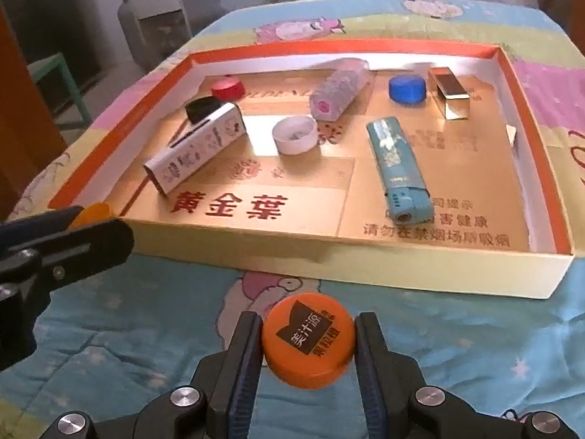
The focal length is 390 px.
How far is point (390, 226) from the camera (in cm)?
19.9
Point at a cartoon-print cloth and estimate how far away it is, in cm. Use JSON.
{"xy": [443, 358], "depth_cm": 14.6}
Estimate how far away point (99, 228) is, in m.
0.13
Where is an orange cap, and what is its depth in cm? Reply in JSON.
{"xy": [309, 349], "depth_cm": 11.1}
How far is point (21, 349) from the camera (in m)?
0.07
